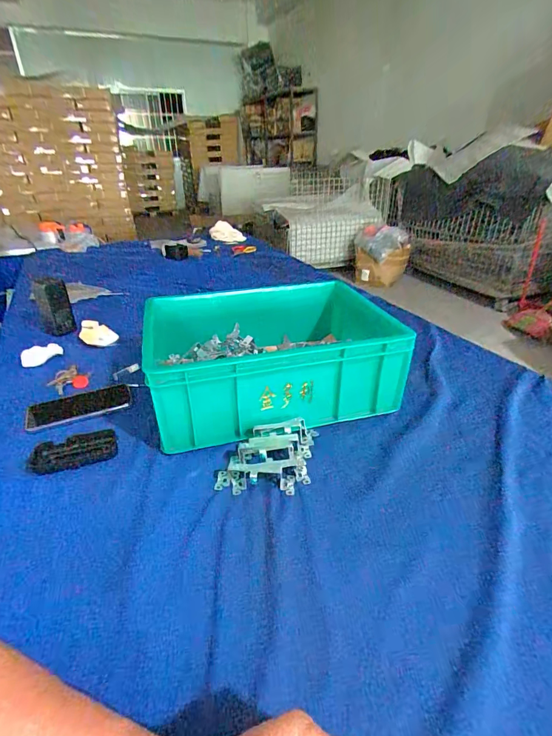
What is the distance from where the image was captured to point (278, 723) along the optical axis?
0.787 feet

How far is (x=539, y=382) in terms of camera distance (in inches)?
27.92

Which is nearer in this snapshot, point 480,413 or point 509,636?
point 509,636

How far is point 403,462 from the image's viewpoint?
55.8 centimetres

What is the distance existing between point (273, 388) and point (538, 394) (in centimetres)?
49.3

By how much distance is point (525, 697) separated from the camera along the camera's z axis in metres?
0.315

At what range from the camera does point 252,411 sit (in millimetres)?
570

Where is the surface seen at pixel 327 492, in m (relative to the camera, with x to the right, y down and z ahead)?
(0.069, 0.168, 0.510)

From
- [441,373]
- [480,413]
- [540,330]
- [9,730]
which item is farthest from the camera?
[540,330]

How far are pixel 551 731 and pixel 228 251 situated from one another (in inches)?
64.14

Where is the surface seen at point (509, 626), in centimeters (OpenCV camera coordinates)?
(22.6, 25.1, 36.7)

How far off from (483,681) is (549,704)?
1.88 inches

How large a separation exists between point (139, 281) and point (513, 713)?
1645 mm

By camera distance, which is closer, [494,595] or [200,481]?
[494,595]

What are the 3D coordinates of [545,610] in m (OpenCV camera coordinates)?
(0.268, 0.241, 0.377)

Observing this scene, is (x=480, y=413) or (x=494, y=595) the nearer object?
(x=494, y=595)

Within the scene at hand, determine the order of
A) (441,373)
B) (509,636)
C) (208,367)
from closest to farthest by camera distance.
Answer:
(509,636)
(208,367)
(441,373)

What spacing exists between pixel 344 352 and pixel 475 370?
36.1cm

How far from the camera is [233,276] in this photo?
159.8 cm

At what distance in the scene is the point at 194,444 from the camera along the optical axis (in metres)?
0.559

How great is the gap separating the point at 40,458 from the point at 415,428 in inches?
22.29

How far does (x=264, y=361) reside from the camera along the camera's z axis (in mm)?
520

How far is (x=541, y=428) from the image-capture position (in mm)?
608
